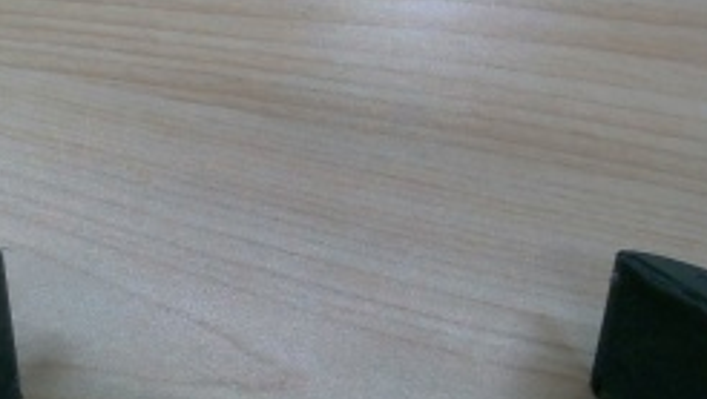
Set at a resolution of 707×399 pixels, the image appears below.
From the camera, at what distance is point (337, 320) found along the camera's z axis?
0.393 feet

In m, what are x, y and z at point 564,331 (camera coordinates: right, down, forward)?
(0.039, 0.025, 0.124)

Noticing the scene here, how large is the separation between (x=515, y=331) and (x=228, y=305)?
0.055 metres

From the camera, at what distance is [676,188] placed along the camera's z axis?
140 mm

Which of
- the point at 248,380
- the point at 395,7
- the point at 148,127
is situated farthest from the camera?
the point at 395,7

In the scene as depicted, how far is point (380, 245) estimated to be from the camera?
5.02 inches

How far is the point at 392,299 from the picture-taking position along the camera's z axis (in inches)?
4.83

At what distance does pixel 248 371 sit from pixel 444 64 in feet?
0.269

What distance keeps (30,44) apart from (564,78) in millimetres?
124

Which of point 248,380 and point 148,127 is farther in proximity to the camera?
point 148,127

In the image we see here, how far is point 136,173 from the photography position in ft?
0.422

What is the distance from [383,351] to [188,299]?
3.9cm

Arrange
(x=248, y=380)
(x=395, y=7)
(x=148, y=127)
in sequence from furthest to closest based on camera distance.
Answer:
(x=395, y=7), (x=148, y=127), (x=248, y=380)

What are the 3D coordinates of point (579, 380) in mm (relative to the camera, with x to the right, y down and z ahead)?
(41, 33, 120)

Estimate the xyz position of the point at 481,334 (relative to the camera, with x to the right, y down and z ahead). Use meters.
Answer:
(0.024, 0.026, 0.122)

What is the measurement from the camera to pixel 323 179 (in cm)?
13.3

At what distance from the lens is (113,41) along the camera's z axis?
5.64 inches

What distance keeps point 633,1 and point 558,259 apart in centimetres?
7.2

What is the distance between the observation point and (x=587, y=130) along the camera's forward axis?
0.474 ft

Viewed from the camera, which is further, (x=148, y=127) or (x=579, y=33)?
(x=579, y=33)

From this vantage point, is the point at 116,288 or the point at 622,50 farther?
the point at 622,50

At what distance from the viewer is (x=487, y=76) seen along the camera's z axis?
0.148m

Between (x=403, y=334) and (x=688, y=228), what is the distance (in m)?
0.062
